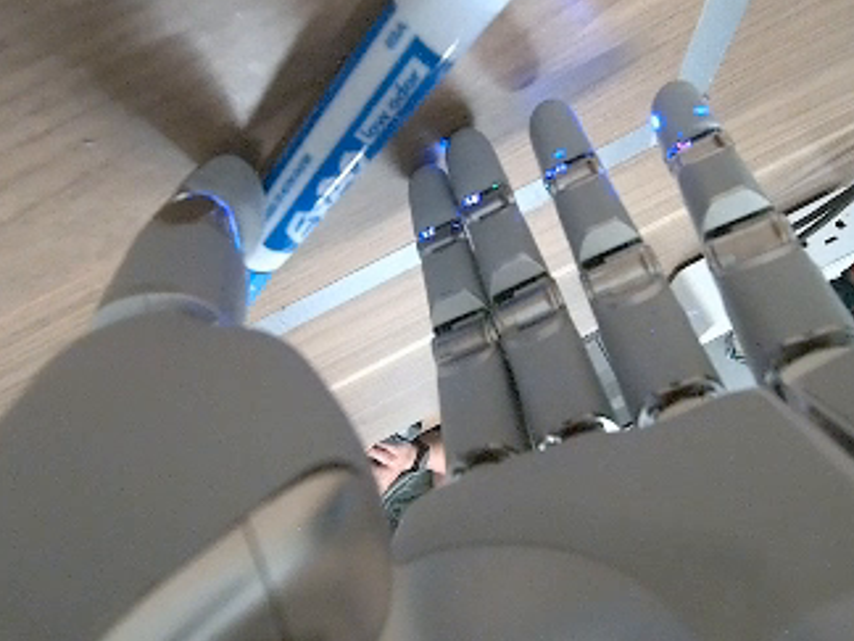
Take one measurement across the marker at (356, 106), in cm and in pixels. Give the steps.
Actual span ~ 1.7 cm
Edges: (331, 84), (391, 136)
Apparent span = sqrt((391 - 331)**2 + (136 - 84)**2) = 79 px
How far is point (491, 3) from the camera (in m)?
0.117
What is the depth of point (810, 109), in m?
0.291
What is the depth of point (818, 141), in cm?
33.4
